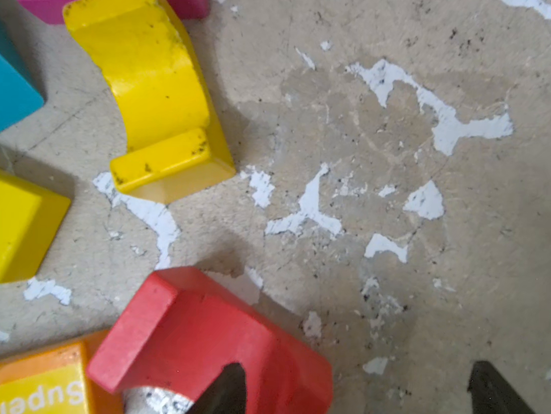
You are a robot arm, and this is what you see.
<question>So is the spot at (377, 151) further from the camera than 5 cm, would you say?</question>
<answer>Yes.</answer>
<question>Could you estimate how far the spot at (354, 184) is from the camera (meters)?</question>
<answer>Roughly 0.127 m.</answer>
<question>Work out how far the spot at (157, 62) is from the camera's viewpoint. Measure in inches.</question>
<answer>Its depth is about 5.1 in.</answer>
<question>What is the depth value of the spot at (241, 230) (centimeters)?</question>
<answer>Maybe 13.3 cm.</answer>
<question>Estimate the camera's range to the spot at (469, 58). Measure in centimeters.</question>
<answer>About 12.3 cm from the camera.</answer>
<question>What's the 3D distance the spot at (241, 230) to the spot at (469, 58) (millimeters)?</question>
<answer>About 111 mm.</answer>
